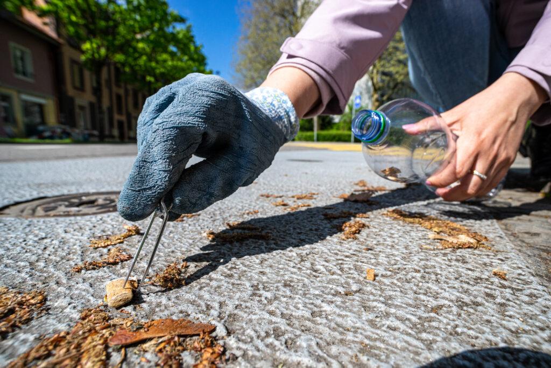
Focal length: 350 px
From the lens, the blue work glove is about 10.7 inches away.
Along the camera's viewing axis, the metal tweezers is 9.7 inches out.
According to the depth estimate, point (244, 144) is 11.2 inches from the camera.
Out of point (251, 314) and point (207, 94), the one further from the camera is point (207, 94).
